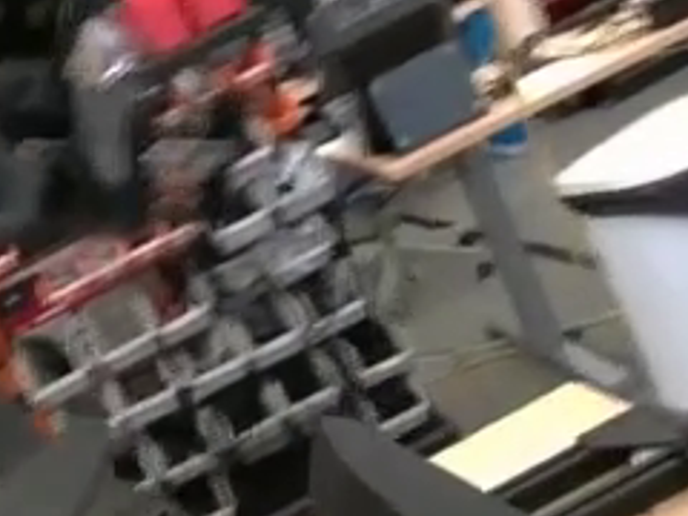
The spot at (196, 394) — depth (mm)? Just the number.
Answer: 2243
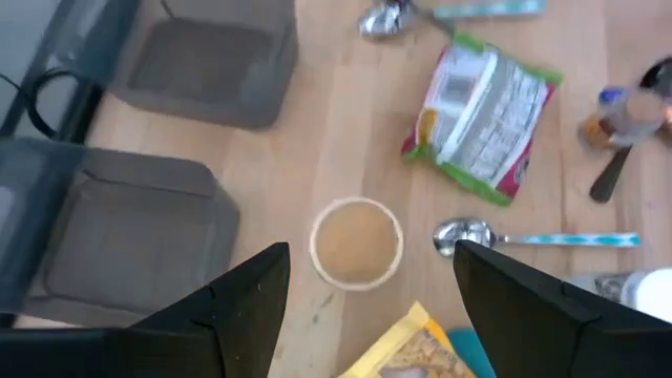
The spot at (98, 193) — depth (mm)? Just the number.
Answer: 345
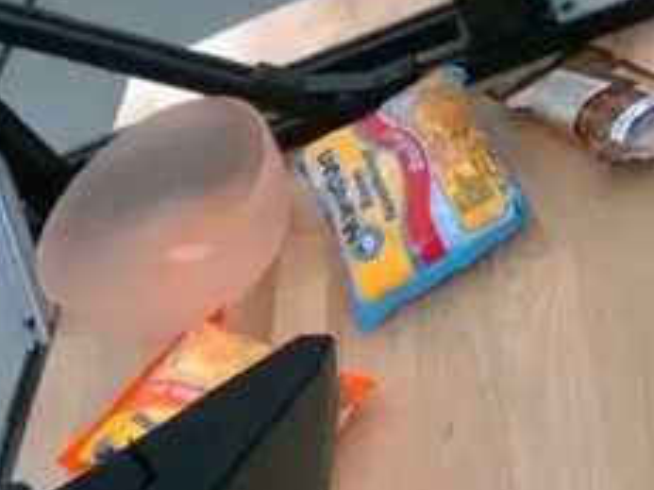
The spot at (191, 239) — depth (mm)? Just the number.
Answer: 637
